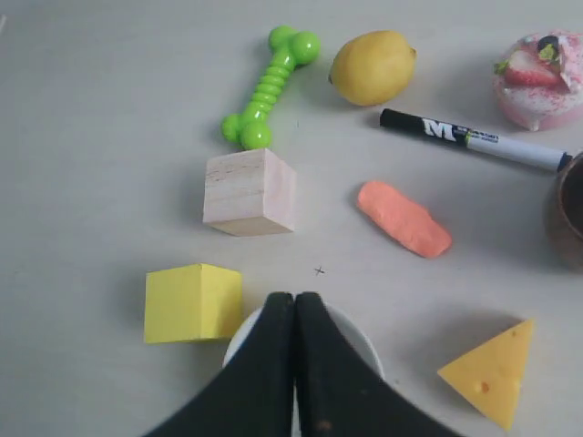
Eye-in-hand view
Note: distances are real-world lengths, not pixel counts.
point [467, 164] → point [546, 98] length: 0.071m
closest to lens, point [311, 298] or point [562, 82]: point [311, 298]
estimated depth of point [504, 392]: 0.275m
